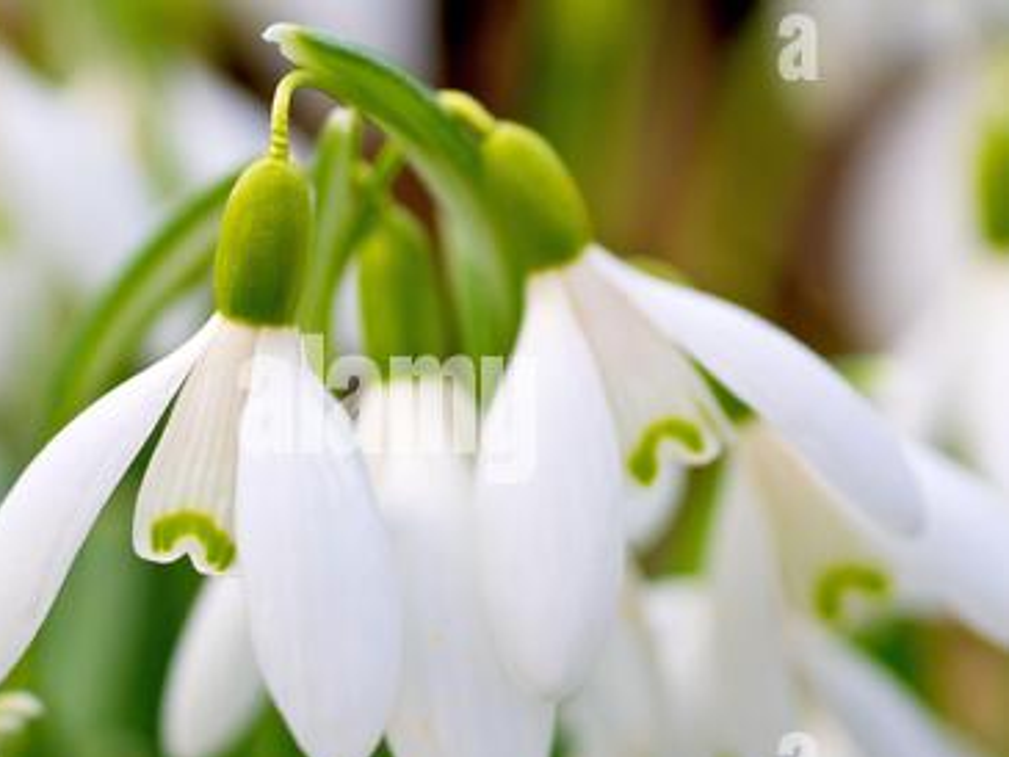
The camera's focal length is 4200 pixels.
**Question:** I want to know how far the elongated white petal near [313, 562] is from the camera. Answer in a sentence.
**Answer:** The elongated white petal near [313, 562] lies at roughly 0.197m from the camera.

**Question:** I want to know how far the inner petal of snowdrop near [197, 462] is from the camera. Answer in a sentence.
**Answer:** The inner petal of snowdrop near [197, 462] lies at roughly 0.203m from the camera.

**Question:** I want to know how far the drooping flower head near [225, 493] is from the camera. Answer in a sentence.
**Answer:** The drooping flower head near [225, 493] lies at roughly 0.204m from the camera.

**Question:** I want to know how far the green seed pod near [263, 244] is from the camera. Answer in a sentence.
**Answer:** The green seed pod near [263, 244] lies at roughly 0.202m from the camera.

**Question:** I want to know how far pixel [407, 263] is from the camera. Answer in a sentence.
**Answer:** Pixel [407, 263] lies at roughly 0.223m from the camera.

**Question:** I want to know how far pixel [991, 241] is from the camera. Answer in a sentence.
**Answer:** Pixel [991, 241] lies at roughly 0.267m from the camera.

